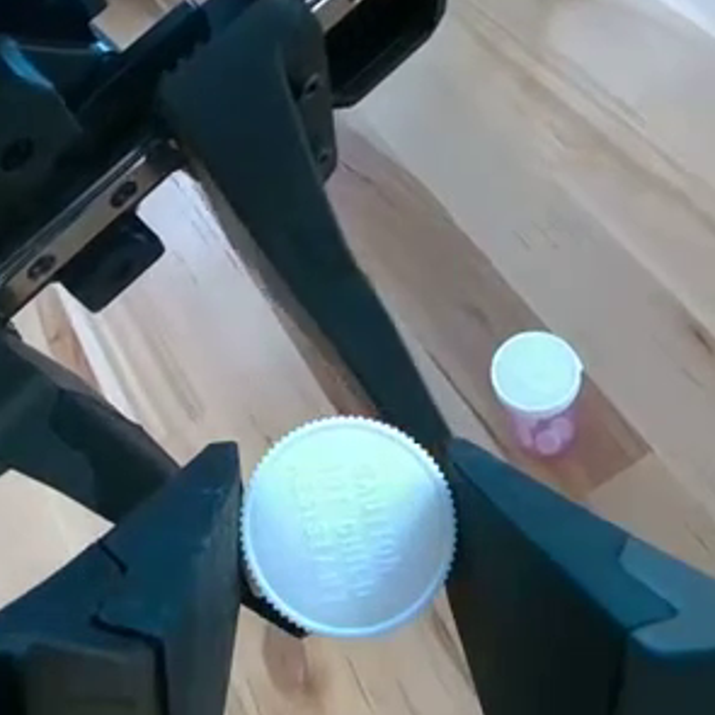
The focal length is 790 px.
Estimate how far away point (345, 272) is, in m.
0.122
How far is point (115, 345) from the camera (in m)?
0.378
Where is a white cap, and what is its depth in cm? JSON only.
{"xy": [347, 502], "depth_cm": 9.7}
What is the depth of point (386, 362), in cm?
12.5
